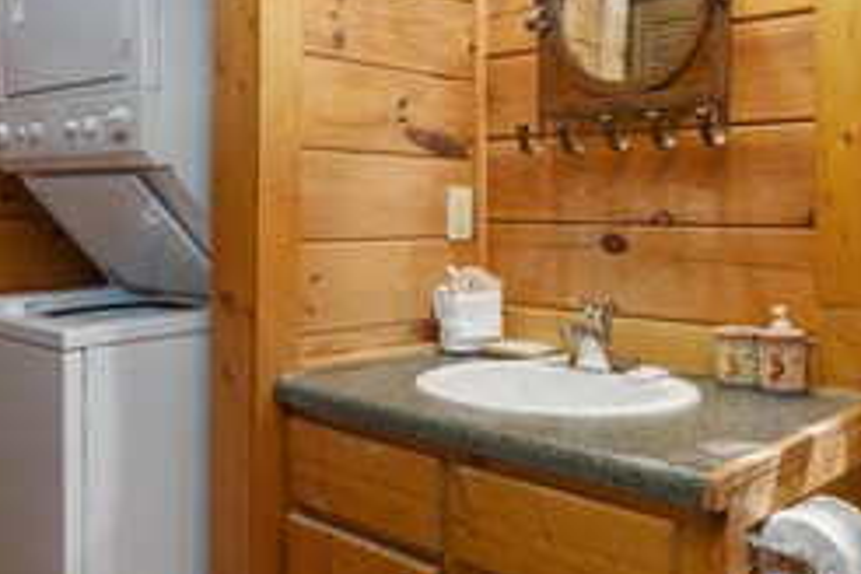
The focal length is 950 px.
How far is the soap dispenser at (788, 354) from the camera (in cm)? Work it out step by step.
Edges: (784, 304), (784, 394)
Physical size ~ 14.6 cm
Apparent size = 394 - 304 = 90 px
Distance = focal length * physical size / apparent size = 950 * 14.6 / 90 = 154.1 cm
